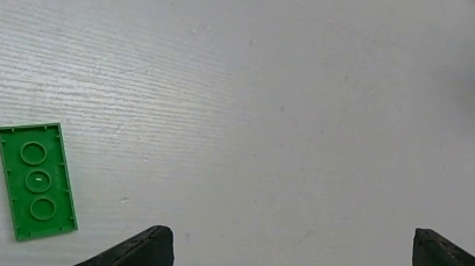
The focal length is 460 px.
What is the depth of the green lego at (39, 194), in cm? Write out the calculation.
Physical size ≈ 6.4 cm
Edge pixels: (27, 125), (47, 235)
Apparent size = sqrt((47 - 27)^2 + (235 - 125)^2) = 112 px
Depth = focal length * physical size / apparent size = 460 * 6.4 / 112 = 26.3 cm
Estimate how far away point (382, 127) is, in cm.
41.0
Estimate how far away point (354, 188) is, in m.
0.393
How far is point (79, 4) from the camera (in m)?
0.279
